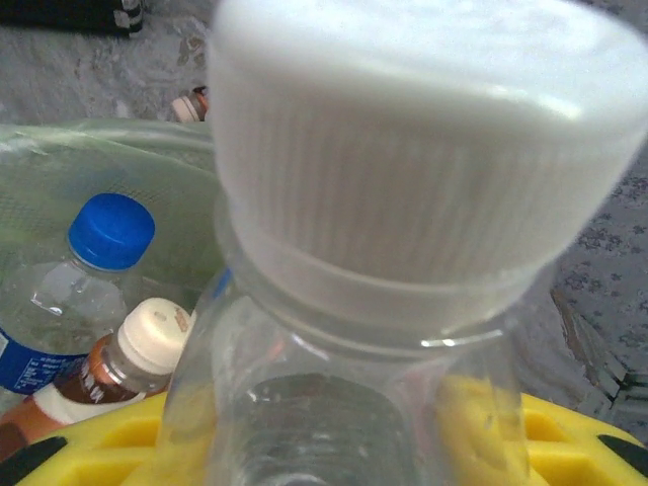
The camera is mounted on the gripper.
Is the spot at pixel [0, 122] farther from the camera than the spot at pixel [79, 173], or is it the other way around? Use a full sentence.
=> Checking the spot at pixel [0, 122] against the spot at pixel [79, 173], the farther from the camera turns out to be the spot at pixel [0, 122].
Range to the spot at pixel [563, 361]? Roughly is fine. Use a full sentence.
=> In camera coordinates, the spot at pixel [563, 361] has a depth of 53 centimeters.
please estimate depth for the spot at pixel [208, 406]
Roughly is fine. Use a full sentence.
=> Seen from the camera, the spot at pixel [208, 406] lies at a depth of 7 centimeters.
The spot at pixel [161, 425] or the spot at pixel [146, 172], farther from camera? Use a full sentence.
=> Comparing the spot at pixel [161, 425] with the spot at pixel [146, 172], the object at greater depth is the spot at pixel [146, 172].
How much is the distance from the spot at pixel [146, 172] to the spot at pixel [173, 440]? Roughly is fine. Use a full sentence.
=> From the spot at pixel [146, 172] to the spot at pixel [173, 440] it is 12 centimeters.
